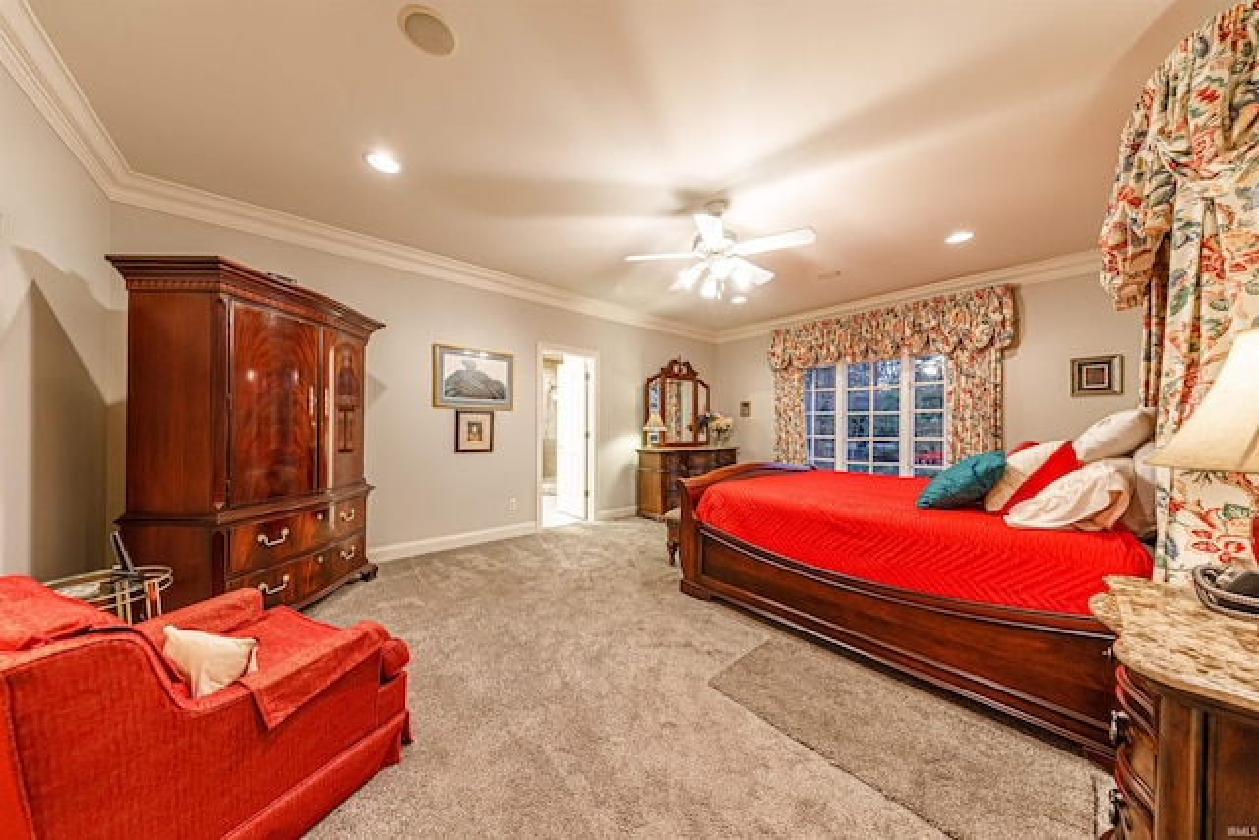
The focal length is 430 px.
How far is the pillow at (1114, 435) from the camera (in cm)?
182.6
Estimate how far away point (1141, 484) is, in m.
1.657
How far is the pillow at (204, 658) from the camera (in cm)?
110.7
